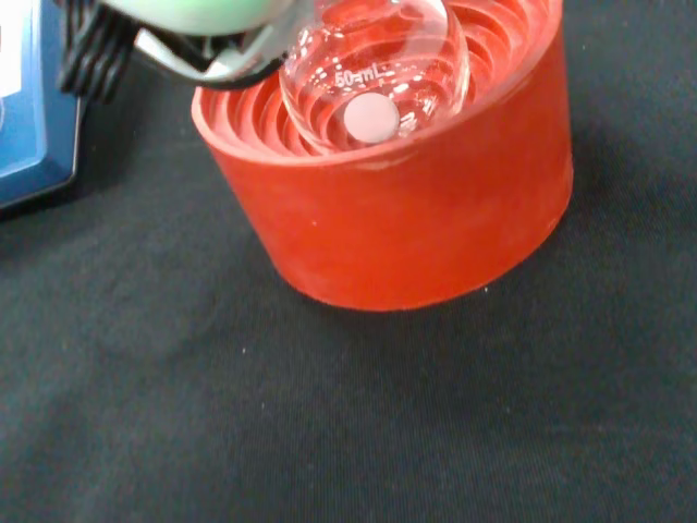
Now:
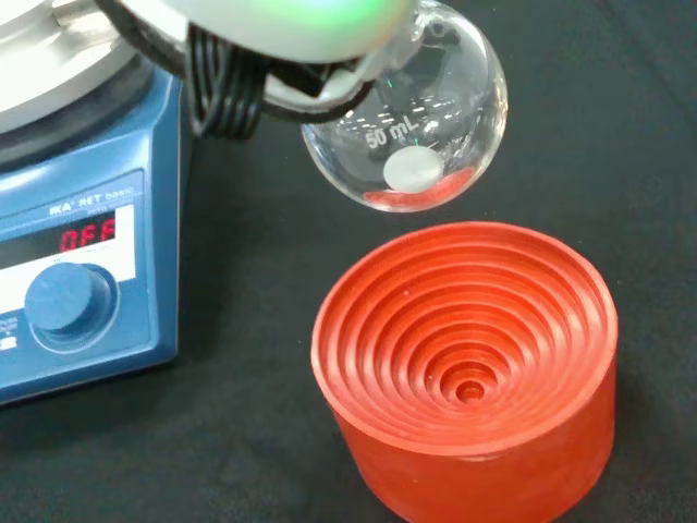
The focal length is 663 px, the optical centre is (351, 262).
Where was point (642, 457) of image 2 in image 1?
[606, 207]
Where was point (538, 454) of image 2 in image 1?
[460, 162]
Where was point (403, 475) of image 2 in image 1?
[300, 218]
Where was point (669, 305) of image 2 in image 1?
[643, 61]
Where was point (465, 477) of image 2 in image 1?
[370, 201]
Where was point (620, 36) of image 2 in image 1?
out of view
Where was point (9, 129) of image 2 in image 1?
out of view
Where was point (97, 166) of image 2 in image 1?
out of view
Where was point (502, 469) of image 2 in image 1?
[415, 182]
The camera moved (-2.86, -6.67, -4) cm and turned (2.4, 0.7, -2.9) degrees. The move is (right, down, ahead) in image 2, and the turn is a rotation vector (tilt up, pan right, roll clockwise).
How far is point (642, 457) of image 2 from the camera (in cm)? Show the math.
Match in image 1: (606, 207)
Lens distortion: small
With the camera's turn undone = (606, 207) rotated by (-2.4, -0.7, 2.9) degrees = (598, 248)
Parallax in y = 248 - 457 = -209 px
Pixels from centre = 248 - 262 = -14 px
Depth = (focal length * move down - pixels from centre * move ahead) / parallax = (663 * (-6.67) - (-14) * (-4)) / (-209) = (-4422.21 - 56) / (-209) = -4478.21 / (-209) = 21.4 cm
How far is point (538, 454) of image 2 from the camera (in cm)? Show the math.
Match in image 1: (460, 162)
Lens distortion: small
With the camera's turn undone = (460, 162) rotated by (-2.4, -0.7, 2.9) degrees = (455, 196)
Parallax in y = 196 - 454 = -258 px
Pixels from centre = 196 - 262 = -66 px
Depth = (focal length * move down - pixels from centre * move ahead) / parallax = (663 * (-6.67) - (-66) * (-4)) / (-258) = (-4422.21 - 264) / (-258) = -4686.21 / (-258) = 18.2 cm
